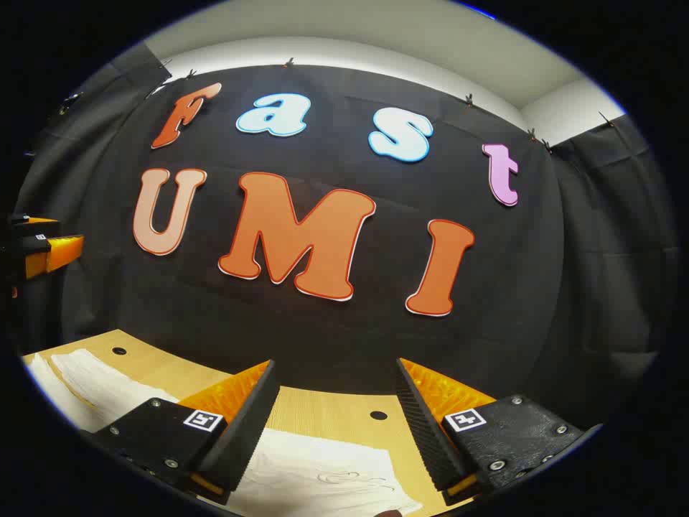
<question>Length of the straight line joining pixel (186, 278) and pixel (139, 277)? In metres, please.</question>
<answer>around 0.181 m</answer>
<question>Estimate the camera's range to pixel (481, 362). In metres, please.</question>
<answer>around 0.623 m</answer>
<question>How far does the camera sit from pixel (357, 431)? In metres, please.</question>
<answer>around 0.416 m</answer>
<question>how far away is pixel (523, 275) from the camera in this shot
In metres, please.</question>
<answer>around 0.627 m</answer>
